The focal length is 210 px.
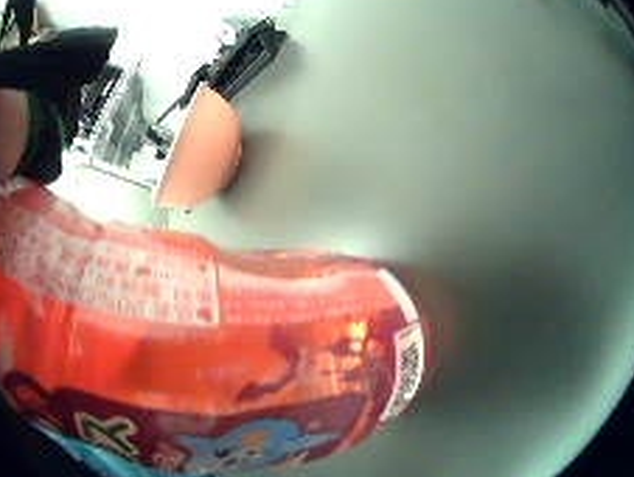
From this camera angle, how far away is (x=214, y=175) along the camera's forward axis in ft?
0.586

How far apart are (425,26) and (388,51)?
0.028 m

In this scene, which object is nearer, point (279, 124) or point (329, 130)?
point (329, 130)

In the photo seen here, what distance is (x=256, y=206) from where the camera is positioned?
6.50 inches

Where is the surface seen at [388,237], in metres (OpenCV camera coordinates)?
(0.029, 0.000, 0.085)

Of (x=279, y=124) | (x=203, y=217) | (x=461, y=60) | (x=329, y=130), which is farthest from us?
(x=203, y=217)

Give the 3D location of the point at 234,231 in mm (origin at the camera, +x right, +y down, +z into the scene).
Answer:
(-75, -5, 185)

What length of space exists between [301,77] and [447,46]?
0.131m

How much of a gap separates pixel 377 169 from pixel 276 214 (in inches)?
3.09

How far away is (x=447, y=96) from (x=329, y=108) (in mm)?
78

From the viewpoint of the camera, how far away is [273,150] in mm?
162

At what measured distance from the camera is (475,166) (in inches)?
2.43

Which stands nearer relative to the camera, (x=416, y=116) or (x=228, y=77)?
(x=416, y=116)

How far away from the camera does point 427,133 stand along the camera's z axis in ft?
0.248

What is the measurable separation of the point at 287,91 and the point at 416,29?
0.415 feet

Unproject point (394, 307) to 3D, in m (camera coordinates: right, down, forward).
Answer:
(0.023, 0.021, 0.062)

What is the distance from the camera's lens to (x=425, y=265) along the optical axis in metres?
0.073

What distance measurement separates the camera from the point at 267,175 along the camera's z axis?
0.530ft

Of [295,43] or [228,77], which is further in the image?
[228,77]

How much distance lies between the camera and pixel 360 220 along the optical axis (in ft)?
0.314

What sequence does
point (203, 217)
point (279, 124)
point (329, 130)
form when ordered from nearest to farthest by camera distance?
1. point (329, 130)
2. point (279, 124)
3. point (203, 217)

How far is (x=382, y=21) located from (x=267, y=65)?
0.180 meters

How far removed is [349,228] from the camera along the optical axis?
10.0 centimetres
